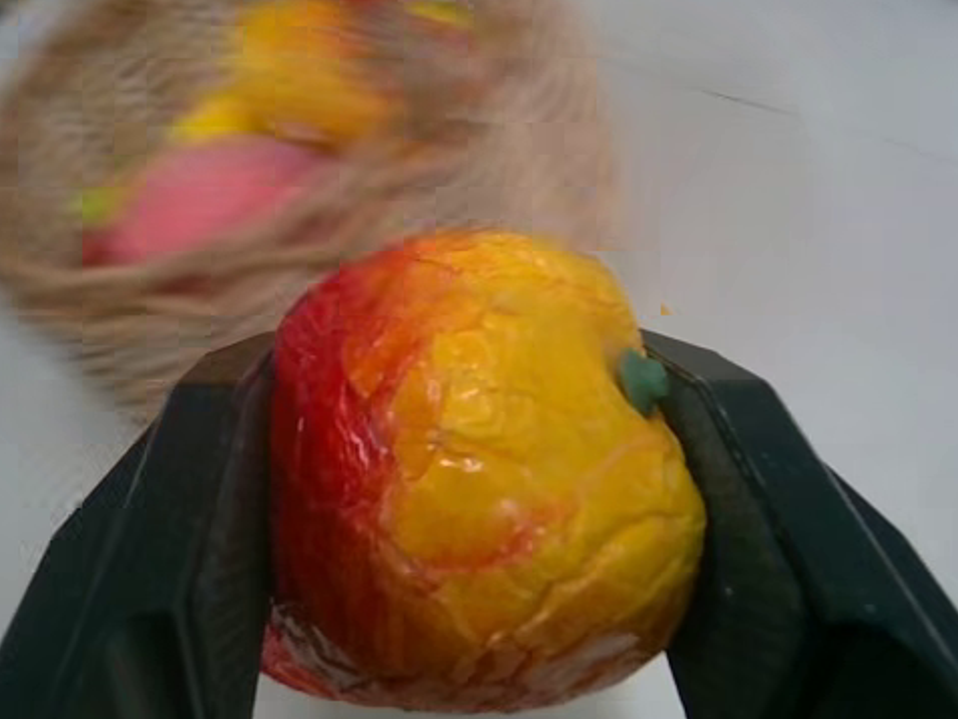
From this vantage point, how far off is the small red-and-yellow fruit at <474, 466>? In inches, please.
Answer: Estimated at 2.6 in.
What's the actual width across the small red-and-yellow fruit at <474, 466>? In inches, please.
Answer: Roughly 1.5 in.
